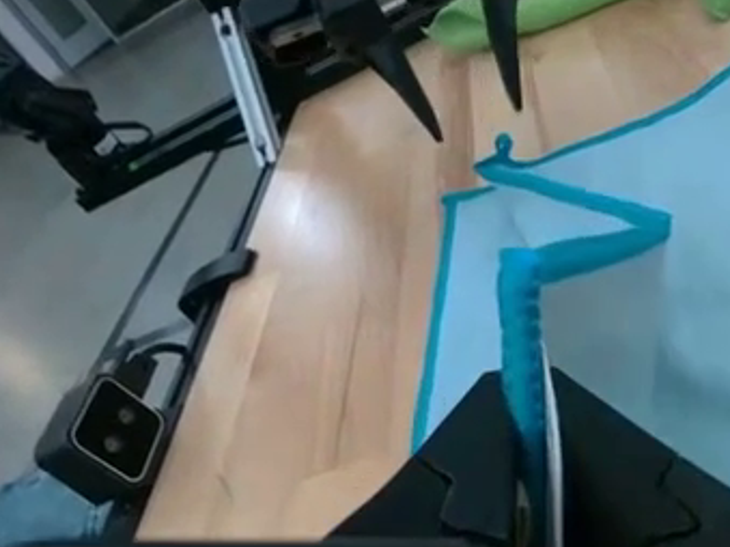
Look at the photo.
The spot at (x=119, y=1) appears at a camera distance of 5.75 m.
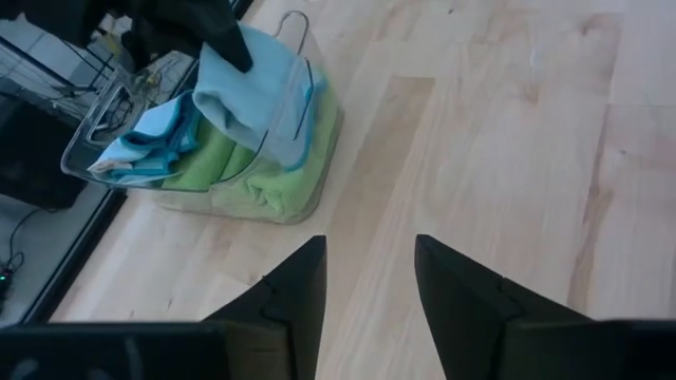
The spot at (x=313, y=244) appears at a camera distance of 0.10 m.
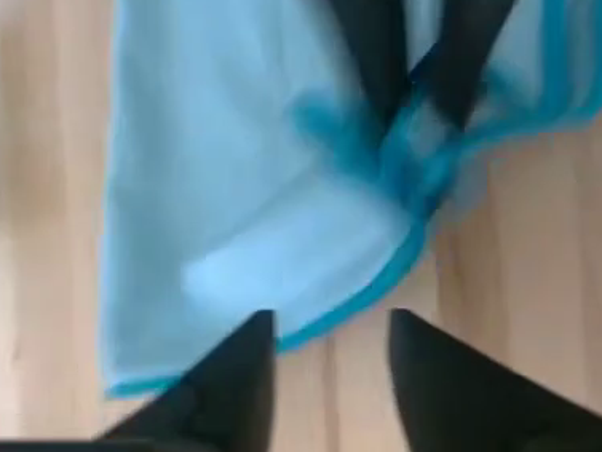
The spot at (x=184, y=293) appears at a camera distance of 0.23 m.
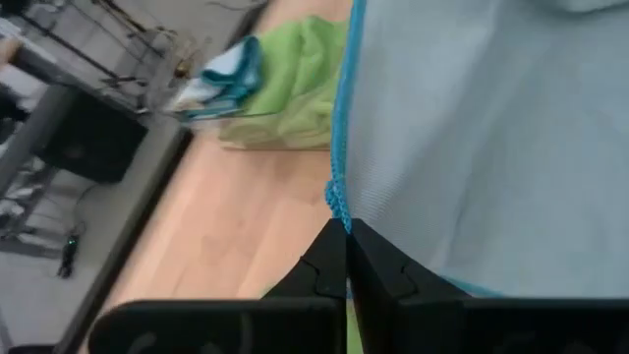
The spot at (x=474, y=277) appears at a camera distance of 0.23 m.
